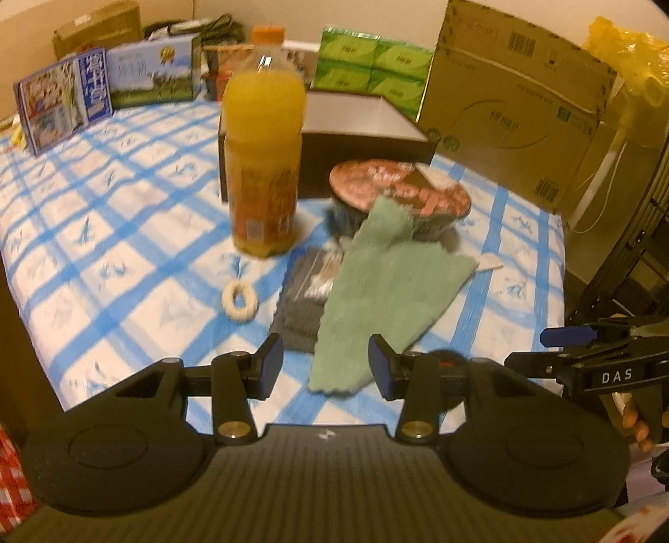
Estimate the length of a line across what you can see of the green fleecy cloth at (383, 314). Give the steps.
Real size ≈ 11.1 cm
Endpoints: (333, 282), (420, 338)
Size in pixels = √((420 − 333)² + (338 − 282)²) = 103 px
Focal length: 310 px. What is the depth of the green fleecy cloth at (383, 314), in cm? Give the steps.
Depth = focal length × real size / size in pixels = 310 × 11.1 / 103 = 33.4 cm
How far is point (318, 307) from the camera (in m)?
0.332
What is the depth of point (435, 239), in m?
0.434
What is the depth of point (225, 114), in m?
0.271
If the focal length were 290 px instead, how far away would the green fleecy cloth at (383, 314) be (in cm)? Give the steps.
Depth = focal length × real size / size in pixels = 290 × 11.1 / 103 = 31.3 cm
